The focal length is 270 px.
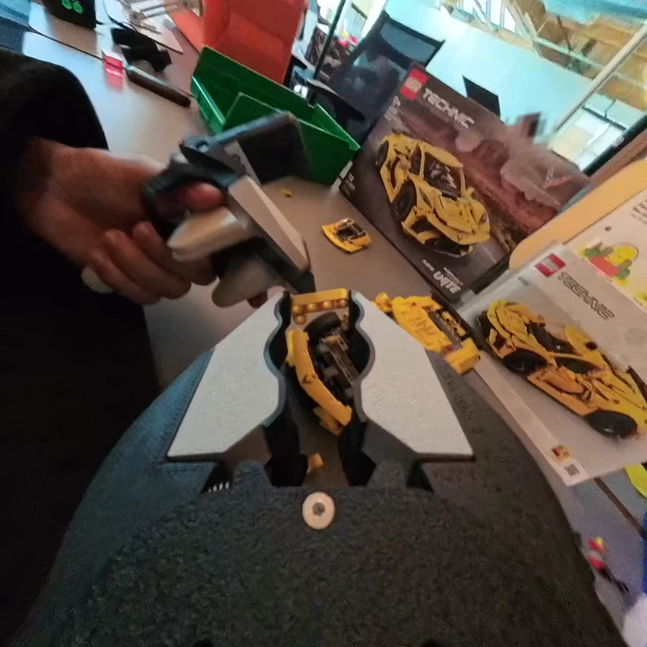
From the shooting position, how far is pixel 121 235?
17.3 centimetres

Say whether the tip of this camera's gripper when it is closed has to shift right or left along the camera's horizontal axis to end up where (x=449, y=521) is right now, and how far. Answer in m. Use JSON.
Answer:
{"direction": "right", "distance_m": 0.023}

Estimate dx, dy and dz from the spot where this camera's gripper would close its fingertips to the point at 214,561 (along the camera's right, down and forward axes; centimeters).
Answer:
(-1.7, 5.3, -10.9)

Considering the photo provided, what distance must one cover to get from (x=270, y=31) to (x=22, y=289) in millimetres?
1087

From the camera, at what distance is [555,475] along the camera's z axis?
1.159 feet

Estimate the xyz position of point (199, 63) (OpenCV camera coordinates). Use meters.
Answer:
(-0.236, -0.497, 0.519)

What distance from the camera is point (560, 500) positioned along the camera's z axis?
1.074ft

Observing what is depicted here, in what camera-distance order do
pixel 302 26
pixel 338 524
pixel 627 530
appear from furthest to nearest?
1. pixel 302 26
2. pixel 627 530
3. pixel 338 524

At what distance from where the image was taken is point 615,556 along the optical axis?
1.018ft

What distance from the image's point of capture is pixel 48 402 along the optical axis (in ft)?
0.49

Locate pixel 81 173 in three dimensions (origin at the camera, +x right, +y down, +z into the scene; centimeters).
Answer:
(-14.7, -9.1, 16.4)

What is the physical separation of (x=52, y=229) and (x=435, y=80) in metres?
0.62

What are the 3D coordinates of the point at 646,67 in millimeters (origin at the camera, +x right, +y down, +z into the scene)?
(3332, -2640, 2804)

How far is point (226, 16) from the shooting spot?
754mm

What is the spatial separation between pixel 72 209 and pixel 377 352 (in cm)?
21.4

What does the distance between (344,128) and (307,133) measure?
58.1 centimetres

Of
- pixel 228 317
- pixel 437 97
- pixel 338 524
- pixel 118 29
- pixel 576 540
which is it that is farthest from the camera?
pixel 118 29

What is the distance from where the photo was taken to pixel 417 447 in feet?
0.21

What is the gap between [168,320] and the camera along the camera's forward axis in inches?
9.35

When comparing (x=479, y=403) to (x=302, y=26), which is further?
(x=302, y=26)

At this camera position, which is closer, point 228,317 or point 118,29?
point 228,317

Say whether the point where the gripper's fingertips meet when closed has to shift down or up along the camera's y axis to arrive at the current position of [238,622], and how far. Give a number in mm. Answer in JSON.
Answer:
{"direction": "down", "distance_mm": 57}

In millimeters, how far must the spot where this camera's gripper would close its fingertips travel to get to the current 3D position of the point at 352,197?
569

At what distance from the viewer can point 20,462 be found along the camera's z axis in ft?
0.43

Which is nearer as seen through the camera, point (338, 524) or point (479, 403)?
point (338, 524)

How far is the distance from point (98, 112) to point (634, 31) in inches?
193.24

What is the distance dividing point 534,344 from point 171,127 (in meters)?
0.67
